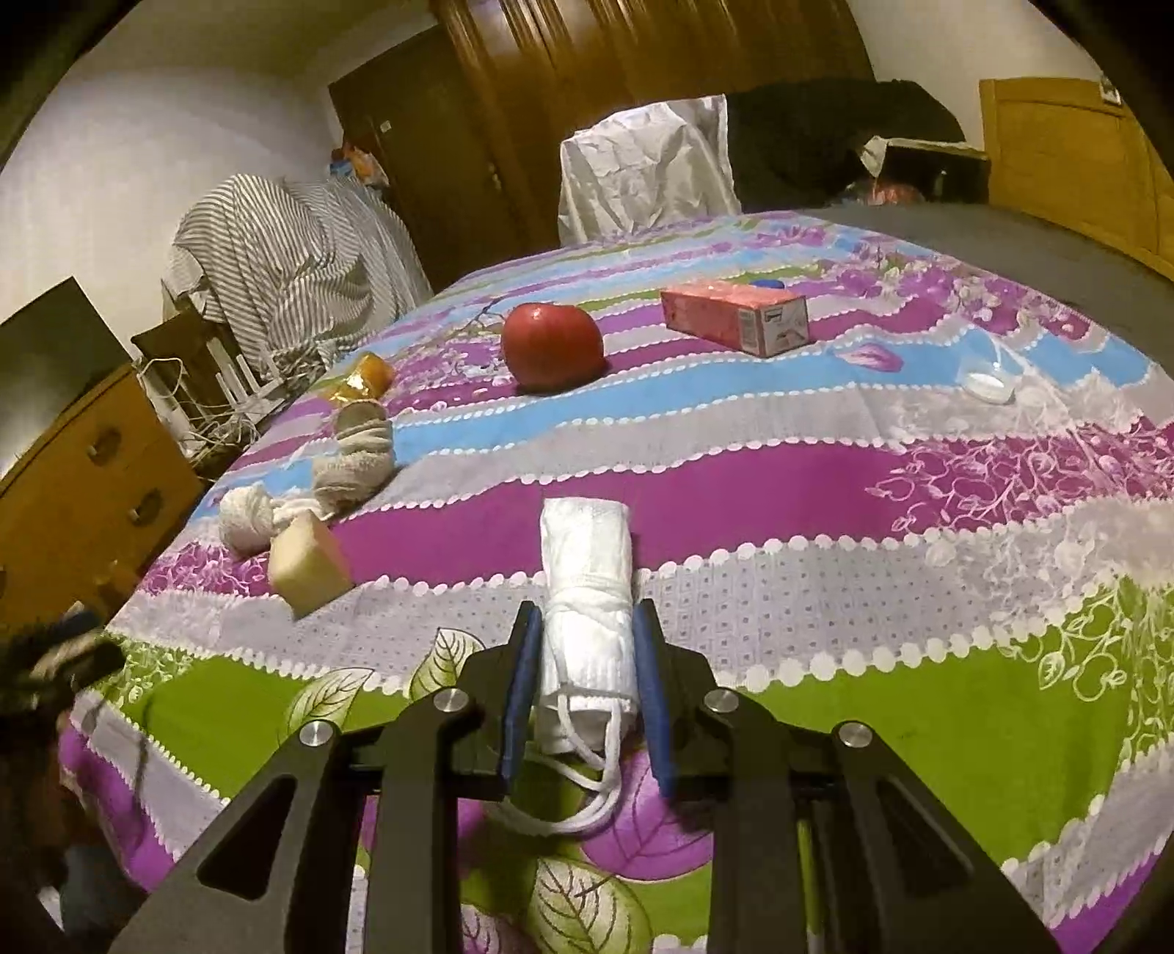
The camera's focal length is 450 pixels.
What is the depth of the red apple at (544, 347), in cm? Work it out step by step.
Actual span ~ 7.4 cm
Endpoints: (503, 356), (602, 336)
Span in the image = sqrt((602 - 503)**2 + (356 - 336)**2) = 101 px
Depth = focal length * actual span / span in the image = 450 * 7.4 / 101 = 33.0 cm
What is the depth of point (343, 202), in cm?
150.6
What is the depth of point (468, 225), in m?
2.188
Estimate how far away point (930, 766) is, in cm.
6.7
